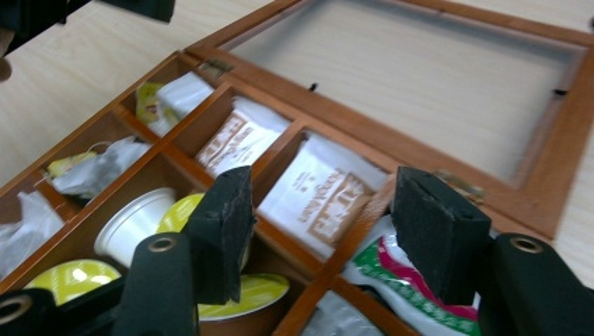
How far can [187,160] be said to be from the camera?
175mm

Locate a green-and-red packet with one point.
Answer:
(402, 284)

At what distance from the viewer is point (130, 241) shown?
16.1 centimetres

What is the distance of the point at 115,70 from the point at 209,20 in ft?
0.378

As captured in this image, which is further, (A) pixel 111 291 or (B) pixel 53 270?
(B) pixel 53 270

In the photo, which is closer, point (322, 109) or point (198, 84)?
point (322, 109)

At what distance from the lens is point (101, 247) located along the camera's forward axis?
6.60 inches

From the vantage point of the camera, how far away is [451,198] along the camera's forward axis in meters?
0.074

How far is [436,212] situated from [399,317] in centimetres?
6.8

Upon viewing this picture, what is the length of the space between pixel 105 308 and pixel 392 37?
0.958ft

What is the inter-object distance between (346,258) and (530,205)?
0.084 meters

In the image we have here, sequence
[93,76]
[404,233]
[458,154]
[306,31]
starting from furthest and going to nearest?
[93,76]
[306,31]
[458,154]
[404,233]

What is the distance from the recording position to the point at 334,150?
0.168m

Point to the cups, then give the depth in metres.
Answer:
(135, 219), 0.163 metres

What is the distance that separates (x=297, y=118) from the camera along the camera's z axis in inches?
7.00

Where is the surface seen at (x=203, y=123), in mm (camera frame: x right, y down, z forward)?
(-60, -29, 197)

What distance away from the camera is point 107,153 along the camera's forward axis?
0.634 feet

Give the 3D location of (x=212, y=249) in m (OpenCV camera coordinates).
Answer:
(-0.019, 0.019, 0.070)

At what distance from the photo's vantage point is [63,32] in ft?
1.238
